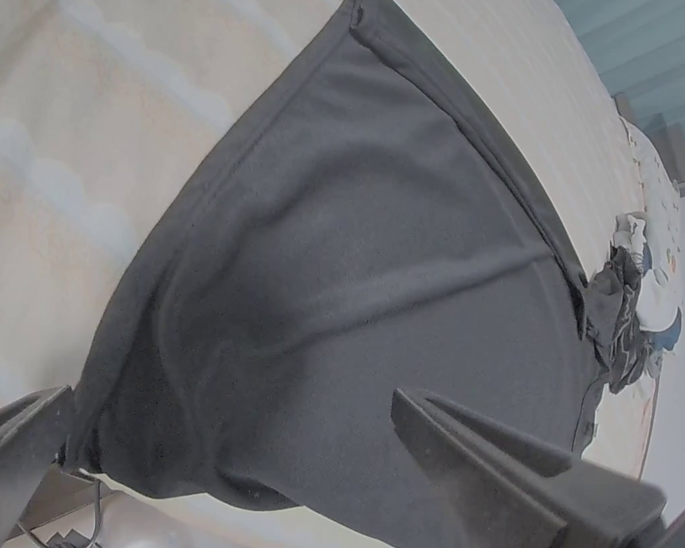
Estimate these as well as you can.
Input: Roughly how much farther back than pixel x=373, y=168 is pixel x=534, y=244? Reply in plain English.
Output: I'd say 14.0 cm.
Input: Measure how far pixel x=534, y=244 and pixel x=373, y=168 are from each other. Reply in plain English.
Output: I'd say 22.7 cm.
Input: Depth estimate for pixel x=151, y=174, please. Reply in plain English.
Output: About 12.8 cm from the camera.
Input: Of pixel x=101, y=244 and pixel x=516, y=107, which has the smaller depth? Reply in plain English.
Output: Pixel x=101, y=244 sits closer.
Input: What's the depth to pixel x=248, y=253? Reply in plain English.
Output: Roughly 15.2 cm from the viewpoint.
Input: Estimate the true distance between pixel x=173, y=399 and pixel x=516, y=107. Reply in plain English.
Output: Around 45.4 cm, point to point.
